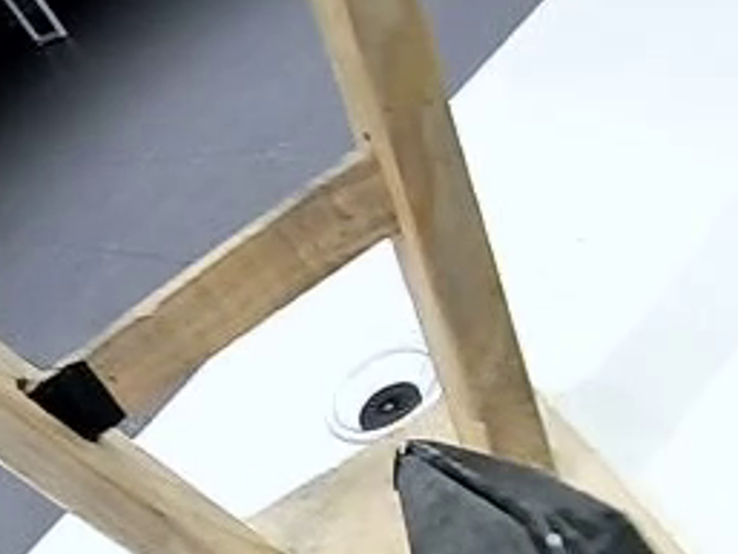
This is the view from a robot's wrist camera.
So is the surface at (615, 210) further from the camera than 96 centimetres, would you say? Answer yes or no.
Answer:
No.
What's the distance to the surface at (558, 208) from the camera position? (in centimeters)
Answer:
Approximately 44.2 centimetres.
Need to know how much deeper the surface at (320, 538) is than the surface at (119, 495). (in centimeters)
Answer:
Approximately 9.4 centimetres.
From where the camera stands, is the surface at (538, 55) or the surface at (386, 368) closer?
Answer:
The surface at (386, 368).
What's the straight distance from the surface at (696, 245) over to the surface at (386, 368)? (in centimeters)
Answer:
Approximately 13.0 centimetres.
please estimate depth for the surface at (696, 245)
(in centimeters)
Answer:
Approximately 37.7 centimetres.
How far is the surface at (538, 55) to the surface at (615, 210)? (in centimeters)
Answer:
Approximately 17.6 centimetres.
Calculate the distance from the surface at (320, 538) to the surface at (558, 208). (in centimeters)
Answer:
Approximately 19.8 centimetres.
